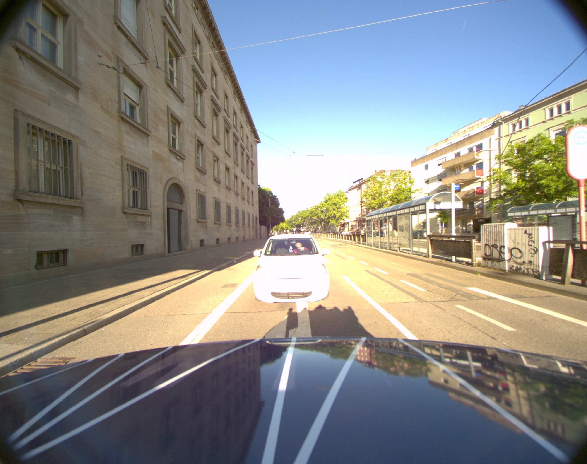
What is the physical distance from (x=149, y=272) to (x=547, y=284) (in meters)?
12.6

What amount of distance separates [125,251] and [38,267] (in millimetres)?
2894

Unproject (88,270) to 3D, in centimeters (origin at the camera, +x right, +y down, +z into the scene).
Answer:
(-736, 129, 737)

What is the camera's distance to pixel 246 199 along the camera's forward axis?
31239 mm

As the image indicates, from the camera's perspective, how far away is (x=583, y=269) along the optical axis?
442cm

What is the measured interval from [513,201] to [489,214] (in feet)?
17.2

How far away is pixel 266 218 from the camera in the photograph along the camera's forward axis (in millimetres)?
51420

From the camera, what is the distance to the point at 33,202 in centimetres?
579

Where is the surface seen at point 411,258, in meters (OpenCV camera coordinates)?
(5.83, 1.20, 10.30)

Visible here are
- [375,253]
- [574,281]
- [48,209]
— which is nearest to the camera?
[574,281]

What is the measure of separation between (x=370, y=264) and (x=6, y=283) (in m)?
11.9

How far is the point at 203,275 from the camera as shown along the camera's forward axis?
26.5ft

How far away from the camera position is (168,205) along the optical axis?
12.5 m

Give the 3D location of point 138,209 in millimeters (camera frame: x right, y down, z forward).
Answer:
(-7664, -1201, 10130)

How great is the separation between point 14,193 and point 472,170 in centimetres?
4244

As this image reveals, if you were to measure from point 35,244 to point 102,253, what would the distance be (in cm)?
206

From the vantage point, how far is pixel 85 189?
7.35 m

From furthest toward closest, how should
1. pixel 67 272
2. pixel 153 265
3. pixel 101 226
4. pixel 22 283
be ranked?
pixel 153 265 → pixel 101 226 → pixel 67 272 → pixel 22 283

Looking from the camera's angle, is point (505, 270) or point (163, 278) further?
point (163, 278)

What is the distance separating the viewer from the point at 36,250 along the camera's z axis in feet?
19.4

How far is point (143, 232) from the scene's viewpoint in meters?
10.0

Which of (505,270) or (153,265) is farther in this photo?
(153,265)

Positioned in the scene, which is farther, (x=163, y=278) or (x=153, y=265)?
(x=153, y=265)
